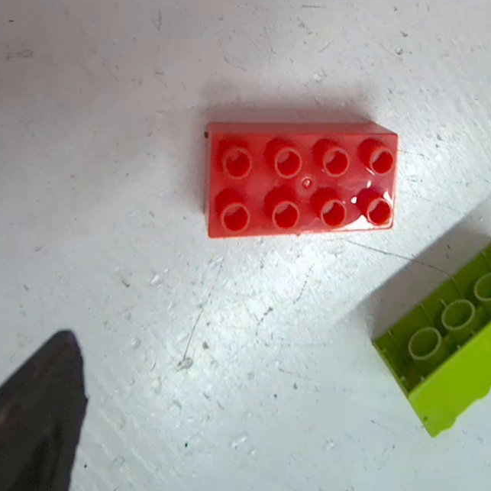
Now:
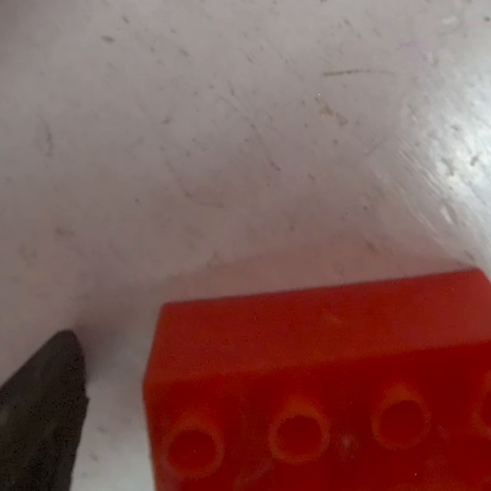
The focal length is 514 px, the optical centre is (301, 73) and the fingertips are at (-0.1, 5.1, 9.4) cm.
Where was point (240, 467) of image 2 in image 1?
[258, 177]
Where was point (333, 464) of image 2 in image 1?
[301, 185]
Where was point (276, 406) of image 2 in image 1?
[279, 146]
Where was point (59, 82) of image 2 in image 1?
out of view
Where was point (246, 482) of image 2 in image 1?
[260, 189]
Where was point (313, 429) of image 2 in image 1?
[295, 160]
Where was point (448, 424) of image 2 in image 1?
[357, 168]
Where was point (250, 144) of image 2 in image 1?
[262, 37]
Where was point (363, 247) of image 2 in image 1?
[314, 103]
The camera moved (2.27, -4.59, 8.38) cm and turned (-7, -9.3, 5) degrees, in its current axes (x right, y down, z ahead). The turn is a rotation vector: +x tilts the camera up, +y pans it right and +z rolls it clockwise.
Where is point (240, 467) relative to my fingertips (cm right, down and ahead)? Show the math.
In image 1: (258, 177)
Lens distortion: small
With the camera's turn undone = (258, 177) rotated by (7, 9.3, -5) degrees = (348, 113)
Disparity in y = 113 − 467 = -354 px
Pixels from centre = 113 − 73 = 40 px
Depth = (focal length × move down − pixels from centre × move ahead) ÷ disparity = (514 × (-4.59) − 40 × 8.38) ÷ (-354) = (-2359.26 − 335.2) ÷ (-354) = -2694.46 ÷ (-354) = 7.6 cm
Right of the camera ≈ -0.9 cm
Down from the camera ≈ 5.5 cm
Offset = (right, down, depth) − fingertips = (-0.9, 5.5, 7.6) − (-0.1, 5.1, 9.4) = (-0.8, 0.4, -1.8) cm
Between the fingers? yes
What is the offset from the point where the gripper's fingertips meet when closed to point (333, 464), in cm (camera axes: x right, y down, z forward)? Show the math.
In image 1: (301, 185)
Lens distortion: small
With the camera's turn undone = (301, 185) rotated by (7, 9.3, -5) degrees = (391, 118)
Disparity in y = 118 − 464 = -346 px
Pixels from centre = 118 − 73 = 45 px
Depth = (focal length × move down − pixels from centre × move ahead) ÷ disparity = (514 × (-4.59) − 45 × 8.38) ÷ (-346) = (-2359.26 − 377.1) ÷ (-346) = -2736.36 ÷ (-346) = 7.9 cm
Right of the camera ≈ 0.5 cm
Down from the camera ≈ 5.6 cm
Offset = (right, down, depth) − fingertips = (0.5, 5.6, 7.9) − (-0.1, 5.1, 9.4) = (0.6, 0.5, -1.5) cm
Between the fingers? yes
